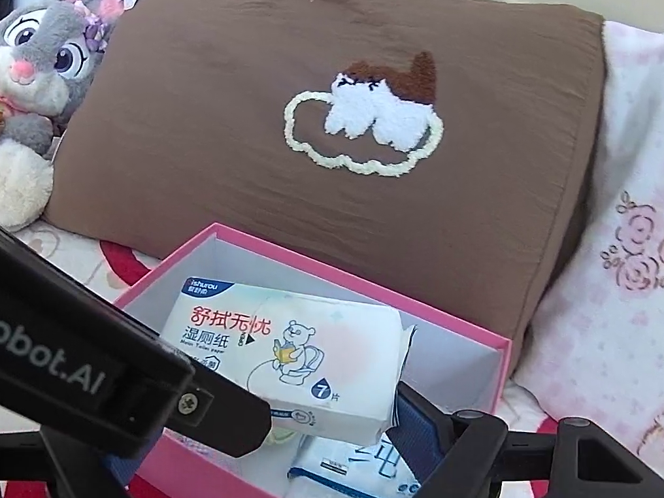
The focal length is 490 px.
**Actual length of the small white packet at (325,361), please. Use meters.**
0.073 meters.

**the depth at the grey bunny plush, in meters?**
0.581 meters.

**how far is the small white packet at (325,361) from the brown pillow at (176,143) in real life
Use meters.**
0.435 meters.

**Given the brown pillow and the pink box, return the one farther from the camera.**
The brown pillow.

